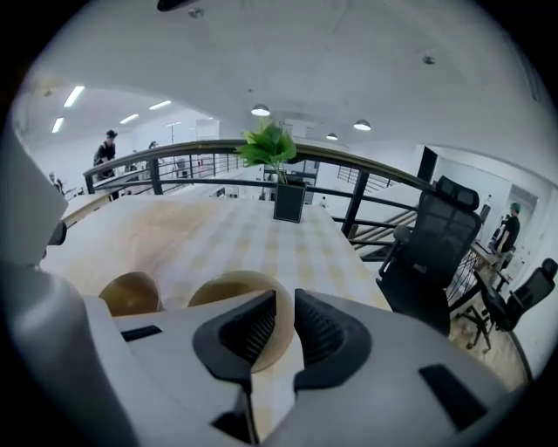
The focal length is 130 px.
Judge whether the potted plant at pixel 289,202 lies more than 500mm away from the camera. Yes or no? No.
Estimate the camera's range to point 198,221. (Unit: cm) About 36cm.
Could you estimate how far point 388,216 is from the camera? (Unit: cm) About 245cm.
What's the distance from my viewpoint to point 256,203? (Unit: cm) About 53cm.
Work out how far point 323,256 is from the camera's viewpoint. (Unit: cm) About 30cm.
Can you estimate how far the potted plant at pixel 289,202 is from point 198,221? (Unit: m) About 0.28m.
